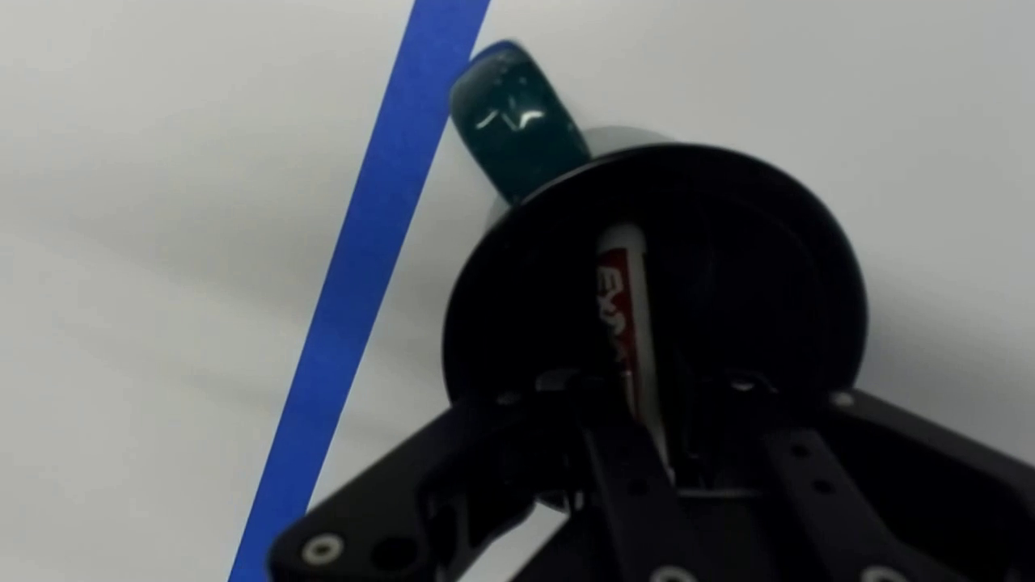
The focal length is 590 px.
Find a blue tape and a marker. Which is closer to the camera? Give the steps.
Blue tape: at (355, 292), depth: about 23.6 cm
Marker: at (623, 315), depth: about 16.0 cm
Compare the depths: 16.0 < 23.6
Closer to the camera: marker
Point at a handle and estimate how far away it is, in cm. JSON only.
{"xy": [521, 121], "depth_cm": 14.2}
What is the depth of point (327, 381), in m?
0.249
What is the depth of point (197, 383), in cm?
25.0
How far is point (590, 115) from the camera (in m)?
0.212
